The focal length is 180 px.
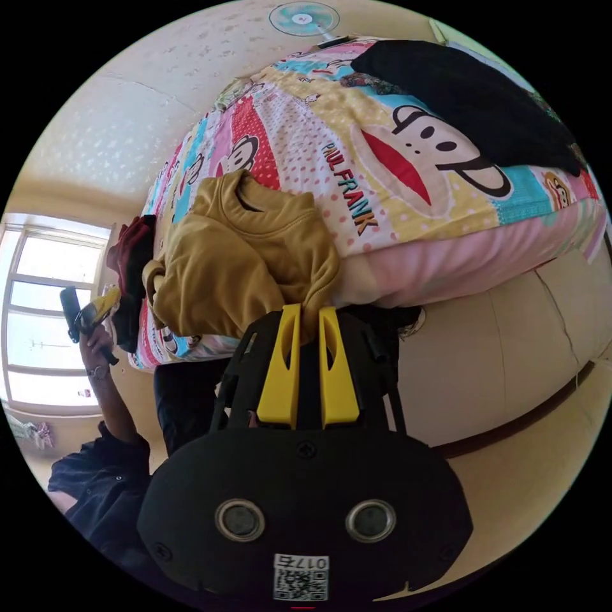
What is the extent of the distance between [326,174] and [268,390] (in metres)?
0.218

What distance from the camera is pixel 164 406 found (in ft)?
1.247

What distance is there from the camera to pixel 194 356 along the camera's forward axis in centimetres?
33.4

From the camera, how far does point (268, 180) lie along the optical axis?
214 millimetres

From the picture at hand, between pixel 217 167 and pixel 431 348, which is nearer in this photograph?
pixel 217 167

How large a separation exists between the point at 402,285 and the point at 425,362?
0.625 m

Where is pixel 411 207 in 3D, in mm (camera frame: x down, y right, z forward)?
(-91, 92, 125)

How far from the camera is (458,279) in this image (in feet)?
0.514

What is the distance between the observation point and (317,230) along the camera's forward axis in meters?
0.151

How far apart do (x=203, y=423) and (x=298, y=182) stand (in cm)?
56.2

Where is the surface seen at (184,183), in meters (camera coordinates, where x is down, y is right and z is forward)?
(-0.454, -0.433, 0.448)

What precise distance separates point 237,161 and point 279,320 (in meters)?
0.384

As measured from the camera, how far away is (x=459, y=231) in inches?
4.27

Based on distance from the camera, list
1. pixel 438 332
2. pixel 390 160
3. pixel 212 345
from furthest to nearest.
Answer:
pixel 438 332
pixel 212 345
pixel 390 160

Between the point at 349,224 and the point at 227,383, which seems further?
the point at 349,224

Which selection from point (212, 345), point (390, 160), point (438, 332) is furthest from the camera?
point (438, 332)

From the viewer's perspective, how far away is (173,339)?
336 mm

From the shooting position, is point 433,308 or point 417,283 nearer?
point 417,283

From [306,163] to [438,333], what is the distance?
2.305 ft

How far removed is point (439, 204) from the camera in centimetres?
11.3

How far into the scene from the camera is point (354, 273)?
0.161m

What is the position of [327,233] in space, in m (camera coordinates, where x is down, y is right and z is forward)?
(-0.072, 0.019, 0.153)

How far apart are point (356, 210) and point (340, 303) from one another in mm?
94
